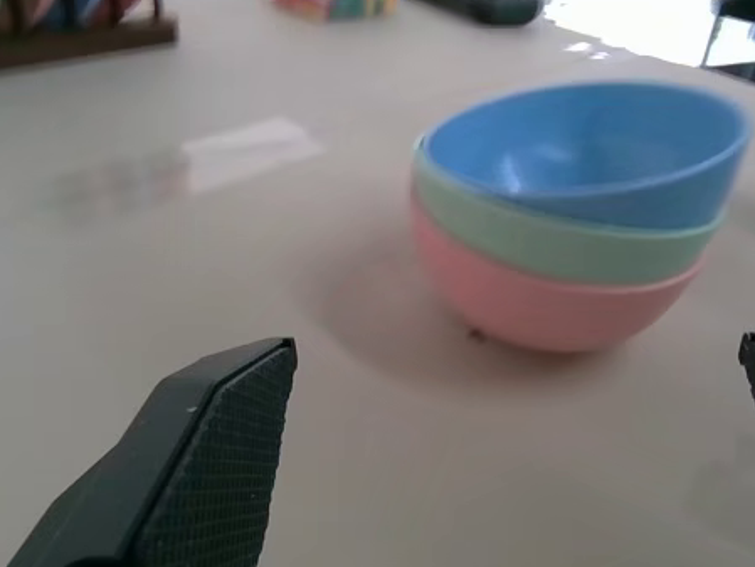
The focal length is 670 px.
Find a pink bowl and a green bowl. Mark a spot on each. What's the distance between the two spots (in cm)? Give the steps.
Pink bowl: at (549, 307), depth ≈ 25.4 cm
Green bowl: at (557, 239), depth ≈ 23.5 cm
Gap in the image plane ≈ 2.4 cm
Depth gap = 25.4 - 23.5 = 1.9 cm
Total distance = √(gap in the image plane² + depth gap²) = √(2.4² + 1.9²) = 3.1 cm
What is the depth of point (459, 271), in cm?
26.2
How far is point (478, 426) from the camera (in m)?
0.248
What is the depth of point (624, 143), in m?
0.331
